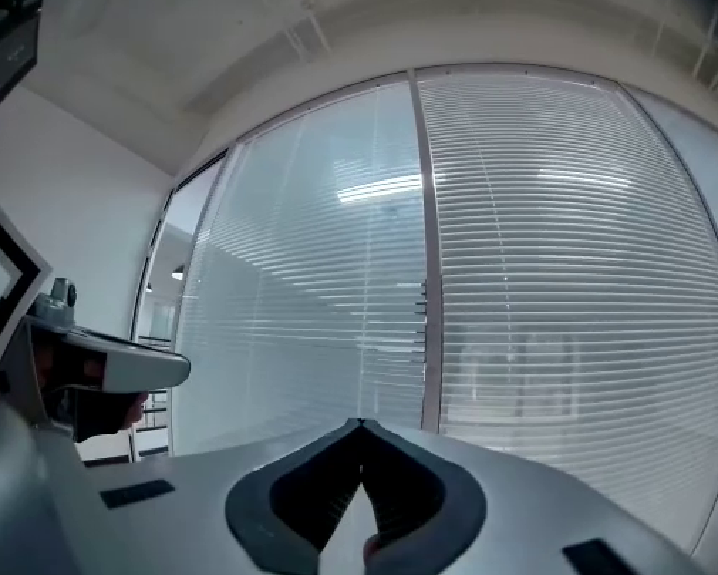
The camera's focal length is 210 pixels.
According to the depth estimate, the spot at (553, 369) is 30.4 centimetres from the camera.
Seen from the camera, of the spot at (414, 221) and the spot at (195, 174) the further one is the spot at (195, 174).
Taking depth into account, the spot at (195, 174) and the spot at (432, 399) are 175.8 centimetres apart.
